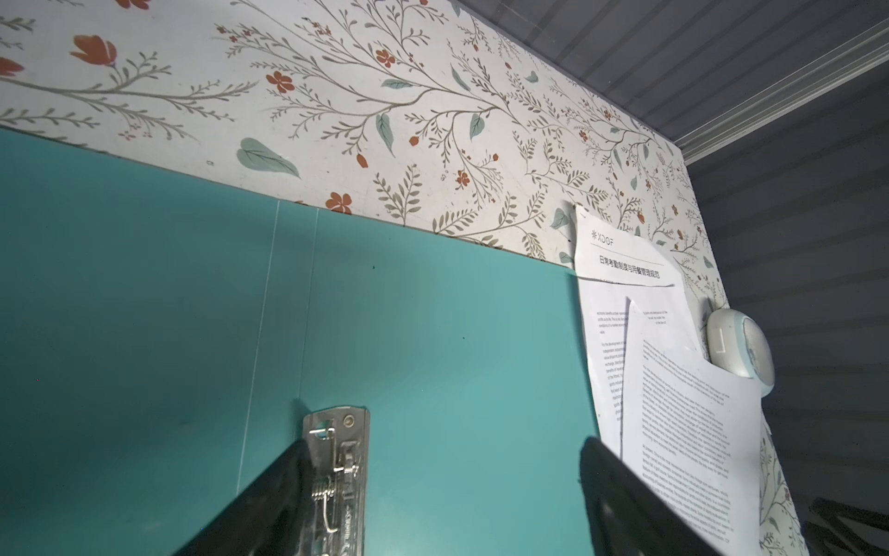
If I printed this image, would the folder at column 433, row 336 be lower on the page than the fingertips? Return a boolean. false
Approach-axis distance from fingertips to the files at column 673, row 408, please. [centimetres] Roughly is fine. 17
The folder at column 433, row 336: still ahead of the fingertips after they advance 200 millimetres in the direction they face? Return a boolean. false
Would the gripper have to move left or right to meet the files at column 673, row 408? right
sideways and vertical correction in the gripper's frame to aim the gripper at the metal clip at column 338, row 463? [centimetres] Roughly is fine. 5 to the left, 6 down
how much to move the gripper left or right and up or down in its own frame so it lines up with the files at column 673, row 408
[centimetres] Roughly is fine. 24 to the right, 18 down
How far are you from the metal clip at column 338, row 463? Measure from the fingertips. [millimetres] 86
